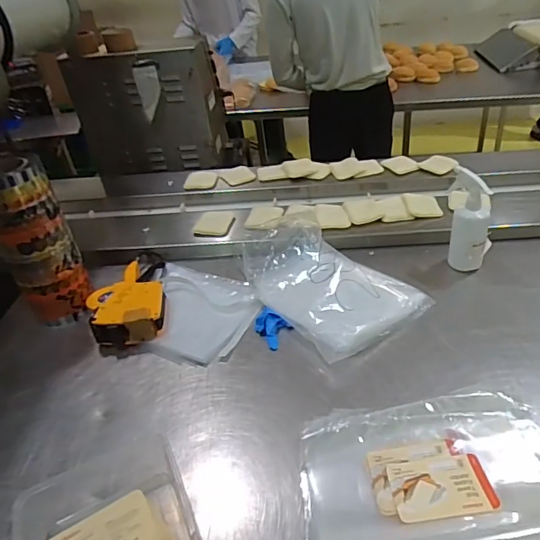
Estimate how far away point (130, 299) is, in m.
0.935
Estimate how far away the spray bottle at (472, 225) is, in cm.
98.9
